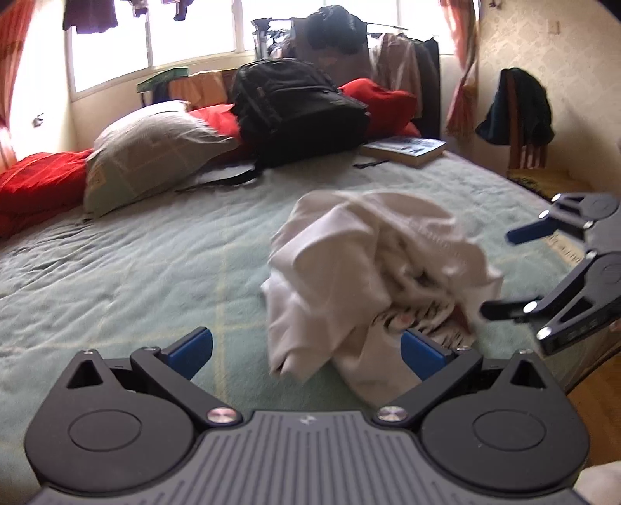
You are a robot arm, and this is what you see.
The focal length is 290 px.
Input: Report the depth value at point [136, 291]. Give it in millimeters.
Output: 326 mm.
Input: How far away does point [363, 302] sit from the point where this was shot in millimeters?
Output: 182 mm.
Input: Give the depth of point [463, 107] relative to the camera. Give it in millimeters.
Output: 1697 mm.
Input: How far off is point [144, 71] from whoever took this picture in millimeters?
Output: 1746 mm.
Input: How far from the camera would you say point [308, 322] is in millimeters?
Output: 204 mm.
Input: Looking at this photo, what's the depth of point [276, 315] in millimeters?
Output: 231 mm.
